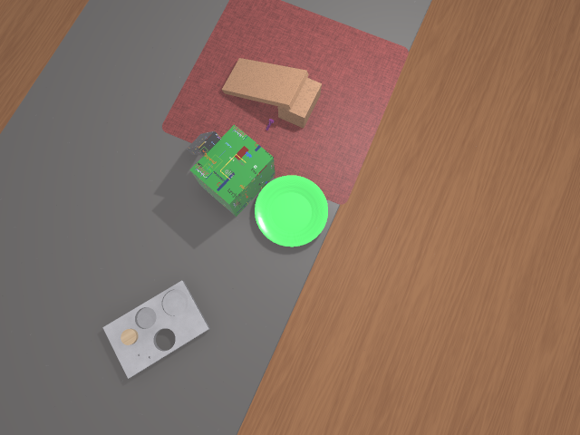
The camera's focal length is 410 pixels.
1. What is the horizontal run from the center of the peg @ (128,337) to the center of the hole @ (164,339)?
3 inches.
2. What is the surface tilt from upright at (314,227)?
63°.
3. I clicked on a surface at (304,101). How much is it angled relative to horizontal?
0°.
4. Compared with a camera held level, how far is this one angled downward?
77°.
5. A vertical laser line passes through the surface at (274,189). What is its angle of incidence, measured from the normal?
27°.
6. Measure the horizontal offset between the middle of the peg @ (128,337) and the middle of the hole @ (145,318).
2 inches.
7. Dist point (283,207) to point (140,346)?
16 inches.
